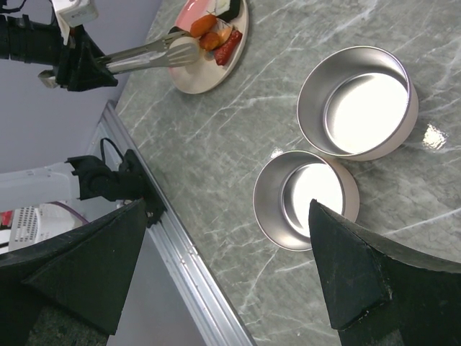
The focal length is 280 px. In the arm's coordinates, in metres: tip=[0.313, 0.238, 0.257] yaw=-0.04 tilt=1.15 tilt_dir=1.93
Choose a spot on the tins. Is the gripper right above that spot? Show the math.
Tins: pixel (359, 101)
Spot straight below the gripper: (367, 206)
Gap right in the image ≈ -0.001 m
Gap up in the image ≈ 0.127 m
Image right, in the arm's axes = (cos(yaw), sin(yaw)) = (cos(-0.04), sin(-0.04)) = (0.999, -0.040)
Image up, in the arm's axes = (-sin(yaw), cos(yaw)) = (0.040, 0.999)
Move = gap right * image right + gap up * image up = -0.001 * (0.999, -0.040) + 0.127 * (0.040, 0.999) = (0.004, 0.127) m
Target = tip + move = (0.313, 0.238) + (0.004, 0.127) = (0.317, 0.365) m
Distance to move = sqrt(0.004^2 + 0.127^2) = 0.127 m
Lined up (within 0.02 m)? 0.127 >= 0.02, so no
